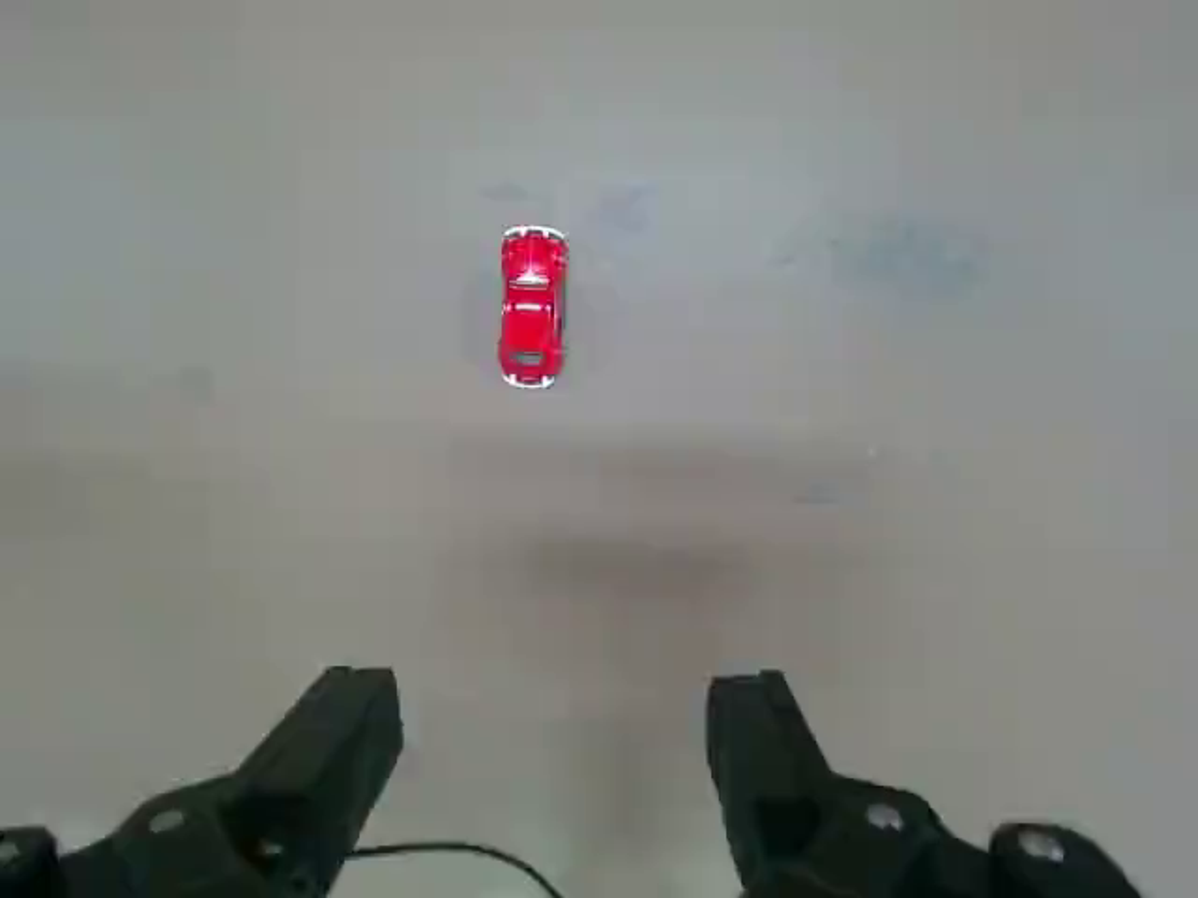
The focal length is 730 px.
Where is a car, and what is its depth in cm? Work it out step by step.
Location: (532, 307)
Endpoints: (531, 388), (535, 227)
Size in pixels = sqrt((535 - 531)^2 + (388 - 227)^2) = 161 px
Actual size: about 11.6 cm
Distance = focal length * actual size / size in pixels = 730 * 11.6 / 161 = 52.6 cm
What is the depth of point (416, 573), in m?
0.58
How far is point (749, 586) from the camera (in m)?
0.57
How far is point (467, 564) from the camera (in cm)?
58.0
